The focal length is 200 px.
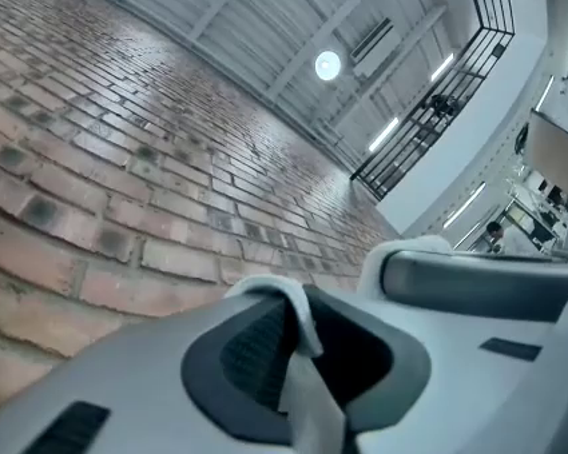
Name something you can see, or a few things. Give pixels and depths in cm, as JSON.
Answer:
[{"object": "cloth", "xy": [302, 333], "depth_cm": 10.3}]

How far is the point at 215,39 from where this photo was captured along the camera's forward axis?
2488 mm

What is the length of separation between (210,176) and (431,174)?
3069 millimetres

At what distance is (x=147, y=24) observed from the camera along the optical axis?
4.889ft

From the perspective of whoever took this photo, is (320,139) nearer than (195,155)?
No

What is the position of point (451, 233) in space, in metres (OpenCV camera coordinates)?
(4.410, 0.356, 4.452)

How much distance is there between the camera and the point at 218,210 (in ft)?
1.401

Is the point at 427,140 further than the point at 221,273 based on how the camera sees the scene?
Yes

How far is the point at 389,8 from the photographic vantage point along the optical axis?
2.477m

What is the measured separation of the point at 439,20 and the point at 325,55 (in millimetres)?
4127

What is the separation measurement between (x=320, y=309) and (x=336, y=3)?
5.017 meters

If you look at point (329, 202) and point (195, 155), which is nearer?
point (195, 155)

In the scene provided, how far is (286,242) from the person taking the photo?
1.741 ft

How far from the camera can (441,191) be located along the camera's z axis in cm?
229.4

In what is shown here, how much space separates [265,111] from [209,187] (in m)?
2.334

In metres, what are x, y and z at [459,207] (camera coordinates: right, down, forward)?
(3.355, -0.220, 3.104)

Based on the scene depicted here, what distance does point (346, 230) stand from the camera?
988 millimetres

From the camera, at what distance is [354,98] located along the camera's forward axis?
4059 millimetres
